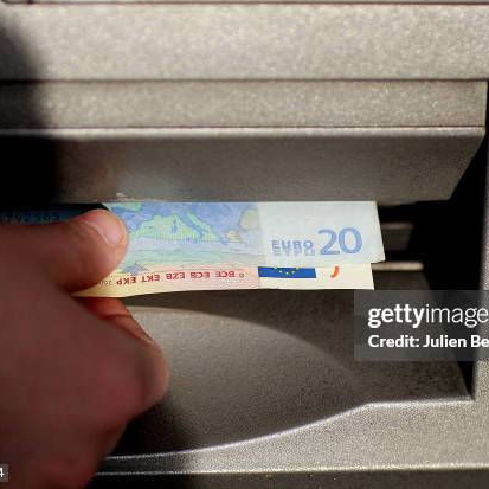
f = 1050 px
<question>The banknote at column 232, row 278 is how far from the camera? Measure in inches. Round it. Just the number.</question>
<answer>12</answer>
